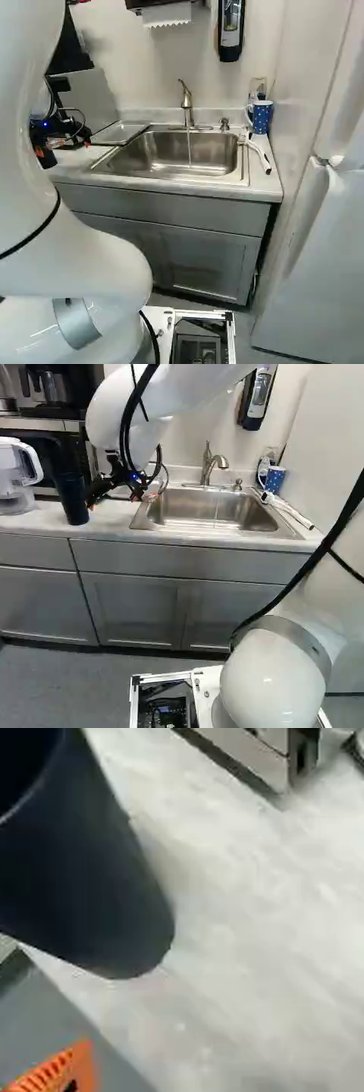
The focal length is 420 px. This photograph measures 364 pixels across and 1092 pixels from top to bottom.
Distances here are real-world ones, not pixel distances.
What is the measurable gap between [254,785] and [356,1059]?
199 millimetres

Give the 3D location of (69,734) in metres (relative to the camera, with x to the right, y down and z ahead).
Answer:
(-0.033, -0.053, 0.142)

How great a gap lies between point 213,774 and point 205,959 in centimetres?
13.8

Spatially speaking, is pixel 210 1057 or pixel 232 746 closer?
pixel 210 1057

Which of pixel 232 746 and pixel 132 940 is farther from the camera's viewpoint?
pixel 232 746

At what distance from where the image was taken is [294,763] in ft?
0.817

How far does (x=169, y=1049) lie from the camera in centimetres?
24.9

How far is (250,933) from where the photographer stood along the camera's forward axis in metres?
0.260

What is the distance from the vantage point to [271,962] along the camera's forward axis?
250 millimetres

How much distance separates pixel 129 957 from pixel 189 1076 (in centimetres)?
7.9

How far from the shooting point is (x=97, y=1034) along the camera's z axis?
983 millimetres

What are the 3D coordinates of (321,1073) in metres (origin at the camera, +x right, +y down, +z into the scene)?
(0.078, 0.093, 0.219)

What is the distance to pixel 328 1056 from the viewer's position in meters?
0.221

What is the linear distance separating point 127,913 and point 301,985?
11.1 cm

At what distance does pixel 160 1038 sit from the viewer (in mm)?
253

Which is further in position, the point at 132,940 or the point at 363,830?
the point at 363,830

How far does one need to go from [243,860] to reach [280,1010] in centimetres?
10.3

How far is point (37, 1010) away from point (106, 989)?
33.47 inches

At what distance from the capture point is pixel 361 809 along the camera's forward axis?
0.275m

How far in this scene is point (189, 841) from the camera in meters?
0.295

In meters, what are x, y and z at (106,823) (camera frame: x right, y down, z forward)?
(-0.028, -0.032, 0.171)
